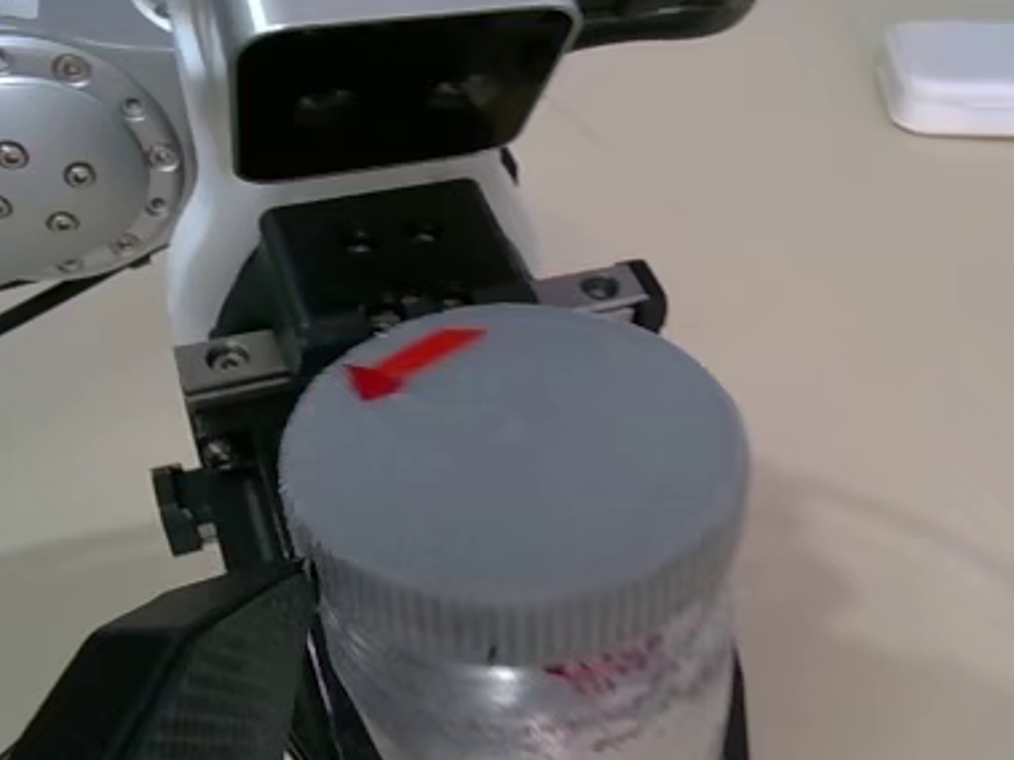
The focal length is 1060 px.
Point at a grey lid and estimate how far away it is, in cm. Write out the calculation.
Position in the image: (528, 507)
Endpoints: (283, 470), (745, 499)
Apparent span = √((745 - 283)² + (499 - 470)²) = 463 px
Physical span ≈ 4.7 cm
Depth = focal length · physical span / apparent span = 1060 · 4.7 / 463 = 10.8 cm
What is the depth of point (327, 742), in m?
0.131
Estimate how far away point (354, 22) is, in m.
0.111
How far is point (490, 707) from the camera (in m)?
0.106
